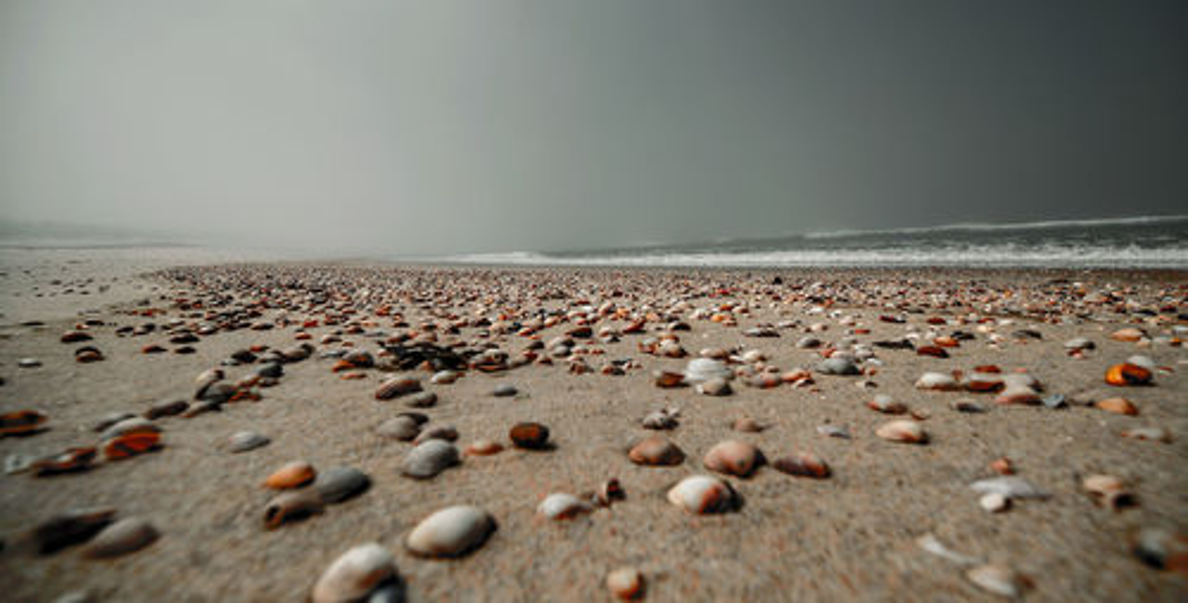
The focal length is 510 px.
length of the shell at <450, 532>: 35mm
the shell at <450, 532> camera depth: 195mm
